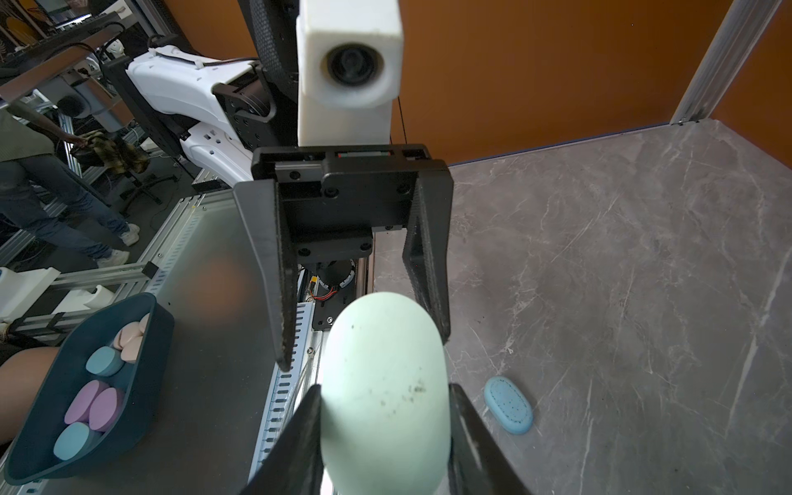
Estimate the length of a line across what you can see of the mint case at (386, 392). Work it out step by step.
Physical size ≈ 3.8 cm
Opposite edges: (321, 394), (448, 392)
Size in pixels = sqrt((448 - 321)^2 + (394 - 392)^2) = 127 px
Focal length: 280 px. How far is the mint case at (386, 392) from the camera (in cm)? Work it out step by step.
Distance = focal length * physical size / size in pixels = 280 * 3.8 / 127 = 8.4 cm
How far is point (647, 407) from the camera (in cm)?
30.9
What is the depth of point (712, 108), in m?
0.58
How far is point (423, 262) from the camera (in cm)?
15.4
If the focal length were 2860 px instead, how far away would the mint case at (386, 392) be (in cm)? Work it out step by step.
Distance = focal length * physical size / size in pixels = 2860 * 3.8 / 127 = 85.6 cm
